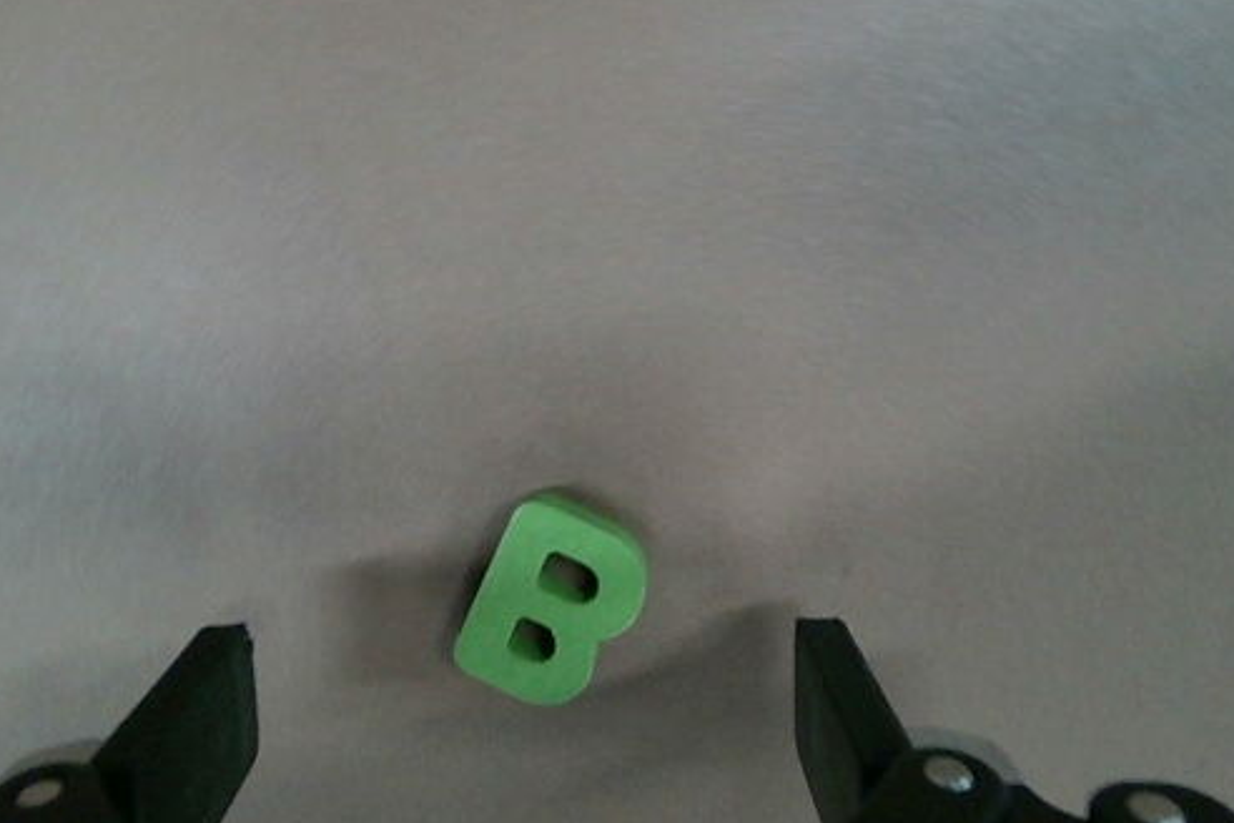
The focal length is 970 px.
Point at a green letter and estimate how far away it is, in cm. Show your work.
Pixel: (568, 575)
Endpoints: (512, 693), (599, 517)
Size in pixels = √((599 - 512)² + (693 - 517)²) = 196 px
Real size ≈ 3.1 cm
Distance = focal length × real size / size in pixels = 970 × 3.1 / 196 = 15.3 cm
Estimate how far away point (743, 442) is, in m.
0.160
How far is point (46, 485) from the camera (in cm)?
16.9
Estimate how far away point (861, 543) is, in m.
0.159
